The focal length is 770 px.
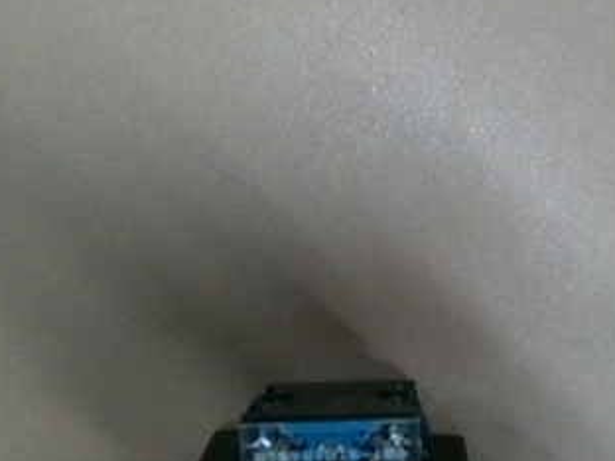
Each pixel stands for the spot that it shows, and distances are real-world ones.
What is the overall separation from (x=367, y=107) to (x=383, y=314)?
44 millimetres

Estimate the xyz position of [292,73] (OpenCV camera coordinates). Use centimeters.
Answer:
(-0.3, -3.3, 16.2)

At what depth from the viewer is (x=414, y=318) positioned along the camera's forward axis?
0.531ft

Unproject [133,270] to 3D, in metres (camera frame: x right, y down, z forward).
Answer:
(-0.036, 0.008, 0.167)

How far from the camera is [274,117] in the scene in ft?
0.533

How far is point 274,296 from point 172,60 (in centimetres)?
5.4

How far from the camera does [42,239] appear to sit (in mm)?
168

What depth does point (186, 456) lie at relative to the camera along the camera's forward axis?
0.549ft

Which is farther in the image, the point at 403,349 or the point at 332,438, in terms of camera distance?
the point at 403,349

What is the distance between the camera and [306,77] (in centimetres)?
16.1

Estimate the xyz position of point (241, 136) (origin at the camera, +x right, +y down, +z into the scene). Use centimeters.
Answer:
(-1.4, -2.0, 16.3)

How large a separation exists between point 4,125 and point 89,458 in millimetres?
73

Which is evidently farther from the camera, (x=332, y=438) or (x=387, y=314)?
(x=387, y=314)

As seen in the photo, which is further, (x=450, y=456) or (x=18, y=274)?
(x=18, y=274)

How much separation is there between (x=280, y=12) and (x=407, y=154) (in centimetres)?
4.0

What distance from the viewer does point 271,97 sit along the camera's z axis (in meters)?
0.162

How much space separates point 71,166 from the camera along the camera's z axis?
16.7cm

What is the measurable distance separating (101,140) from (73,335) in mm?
42

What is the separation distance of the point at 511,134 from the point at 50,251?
0.330 feet

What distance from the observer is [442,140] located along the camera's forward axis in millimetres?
160

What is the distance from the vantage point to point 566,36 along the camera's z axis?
15.6cm
